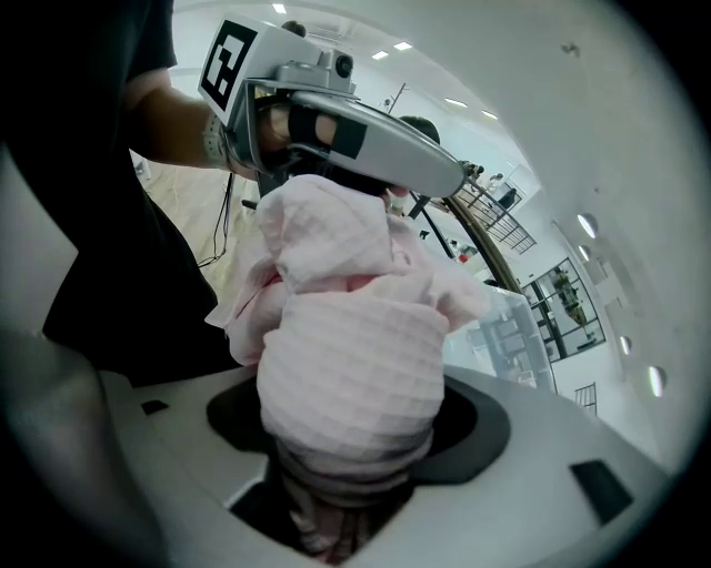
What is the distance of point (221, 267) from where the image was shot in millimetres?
1148

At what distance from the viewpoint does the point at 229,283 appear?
1.097 m

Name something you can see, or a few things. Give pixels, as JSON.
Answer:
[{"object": "garment", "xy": [351, 366]}]
